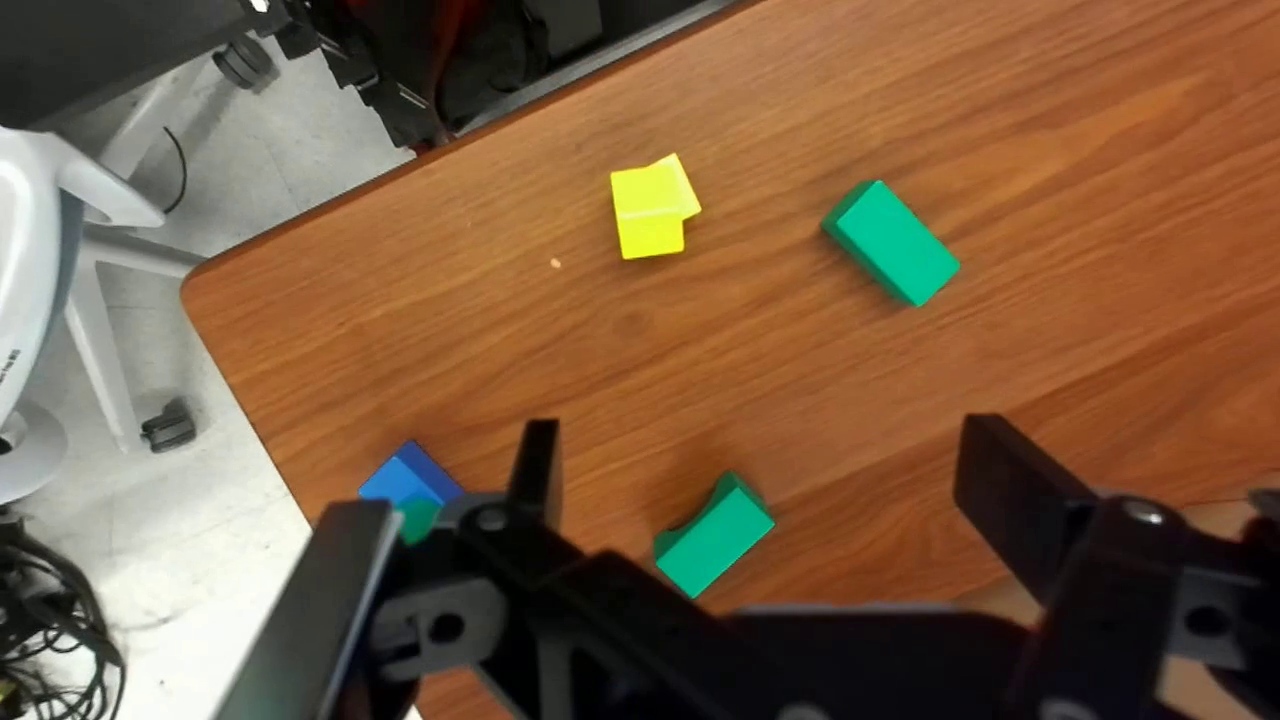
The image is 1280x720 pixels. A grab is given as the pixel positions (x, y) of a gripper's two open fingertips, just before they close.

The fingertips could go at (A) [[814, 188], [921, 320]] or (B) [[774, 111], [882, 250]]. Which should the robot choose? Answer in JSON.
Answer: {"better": "A", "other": "finger_hits_object"}

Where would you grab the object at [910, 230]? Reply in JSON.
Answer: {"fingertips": [[844, 281], [916, 209]]}

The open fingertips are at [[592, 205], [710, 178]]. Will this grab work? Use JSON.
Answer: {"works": true}

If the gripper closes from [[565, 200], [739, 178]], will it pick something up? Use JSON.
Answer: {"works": true}

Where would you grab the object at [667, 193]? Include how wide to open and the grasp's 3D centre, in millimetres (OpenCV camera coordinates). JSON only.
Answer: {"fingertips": [[612, 150], [694, 262]], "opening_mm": 67, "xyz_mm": [8, -76, 362]}

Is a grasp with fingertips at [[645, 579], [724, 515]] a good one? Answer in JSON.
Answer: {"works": false, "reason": "finger_hits_object"}

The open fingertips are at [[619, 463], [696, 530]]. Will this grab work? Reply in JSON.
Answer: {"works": false, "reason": "finger_hits_object"}

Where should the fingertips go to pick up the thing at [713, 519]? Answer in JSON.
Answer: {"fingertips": [[674, 466], [752, 574]]}

